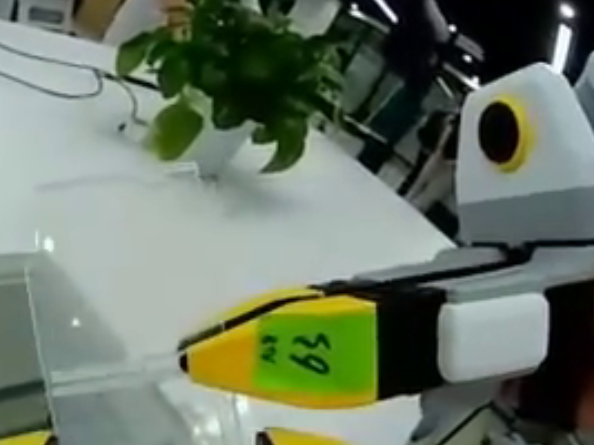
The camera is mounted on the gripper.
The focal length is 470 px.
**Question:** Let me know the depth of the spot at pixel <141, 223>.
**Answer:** 20.1 inches.

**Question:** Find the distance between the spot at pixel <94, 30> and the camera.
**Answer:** 158.2 inches.

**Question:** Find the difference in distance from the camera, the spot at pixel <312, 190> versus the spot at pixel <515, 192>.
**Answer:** 36.4 inches.

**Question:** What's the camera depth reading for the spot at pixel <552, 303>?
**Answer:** 4.6 inches.

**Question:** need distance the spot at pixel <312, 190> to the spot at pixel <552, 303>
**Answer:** 38.4 inches.

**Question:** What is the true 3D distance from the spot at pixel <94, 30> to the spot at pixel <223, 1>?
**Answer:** 162.6 inches.

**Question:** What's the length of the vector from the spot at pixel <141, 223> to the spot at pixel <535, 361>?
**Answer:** 18.5 inches.

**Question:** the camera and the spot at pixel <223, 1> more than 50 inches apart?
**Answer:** No.

